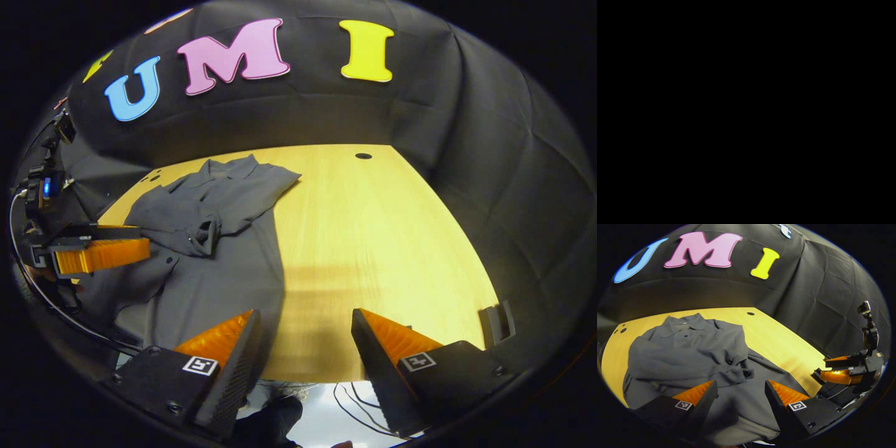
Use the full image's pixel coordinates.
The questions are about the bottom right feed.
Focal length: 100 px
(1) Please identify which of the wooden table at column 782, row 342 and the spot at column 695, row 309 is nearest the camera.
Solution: the wooden table at column 782, row 342
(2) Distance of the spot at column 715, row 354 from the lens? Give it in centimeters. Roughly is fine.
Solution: 26cm
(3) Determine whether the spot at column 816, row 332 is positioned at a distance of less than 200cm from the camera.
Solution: yes
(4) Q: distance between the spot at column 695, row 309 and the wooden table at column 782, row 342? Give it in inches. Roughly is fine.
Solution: 22in
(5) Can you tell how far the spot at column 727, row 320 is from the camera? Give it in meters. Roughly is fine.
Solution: 0.52m
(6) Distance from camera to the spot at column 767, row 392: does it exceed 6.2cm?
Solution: yes
